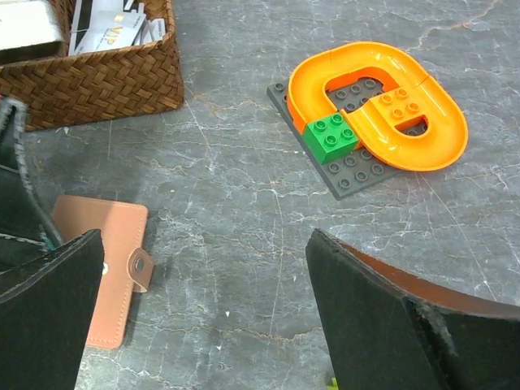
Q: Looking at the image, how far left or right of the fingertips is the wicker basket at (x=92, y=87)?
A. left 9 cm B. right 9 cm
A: A
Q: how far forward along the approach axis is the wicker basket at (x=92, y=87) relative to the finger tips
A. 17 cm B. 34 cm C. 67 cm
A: A
